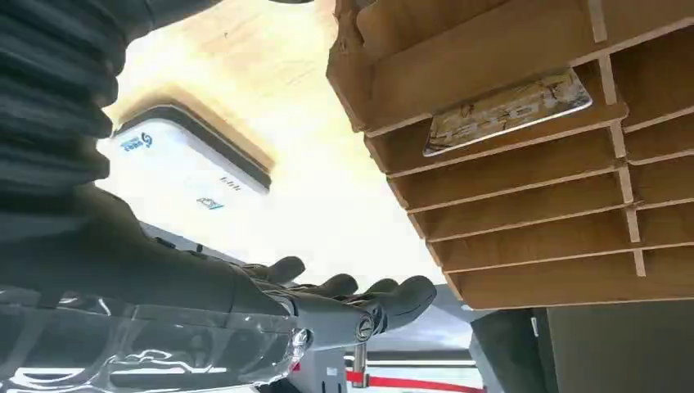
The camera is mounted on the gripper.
Q: Find a printed card. Give the pixel, then the depth in cm. If it isn't there, say "missing".
A: (507, 110), 13 cm
Q: Of the two, the surface at (303, 370) and the surface at (441, 319), which one is farther back?
A: surface at (441, 319)
Q: What distance is there between the surface at (576, 210) and the surface at (252, 237), in cm? No need to be exact.
A: 42
